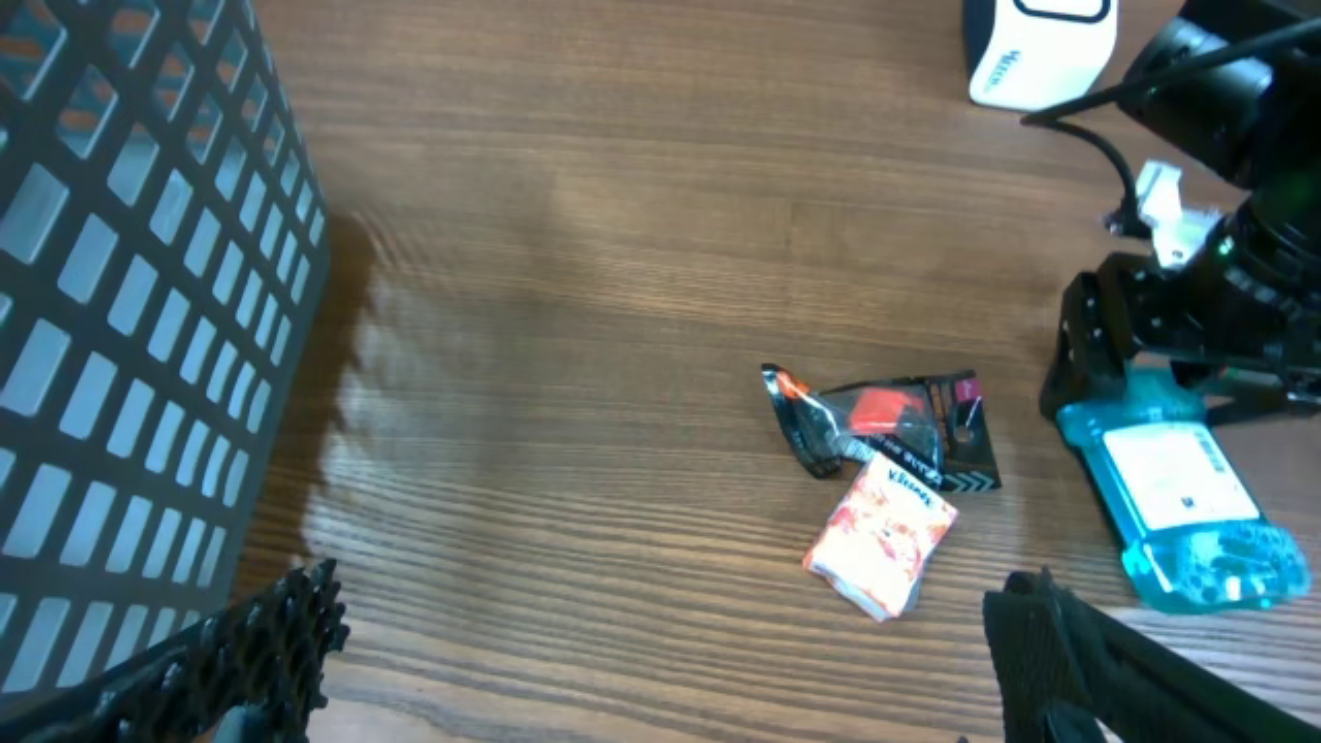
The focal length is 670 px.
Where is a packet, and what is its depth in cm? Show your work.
Pixel: (911, 420)
Edges: (780, 424), (987, 432)
Span in the image = sqrt((987 - 780)^2 + (432 - 424)^2) = 207 px
True span: about 12.5 cm
Depth = focal length * true span / span in the image = 670 * 12.5 / 207 = 40.5 cm
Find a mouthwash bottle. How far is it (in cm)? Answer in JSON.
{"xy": [1212, 560], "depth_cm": 32.9}
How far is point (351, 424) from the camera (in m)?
0.382
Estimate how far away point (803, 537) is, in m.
0.377
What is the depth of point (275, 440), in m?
0.375
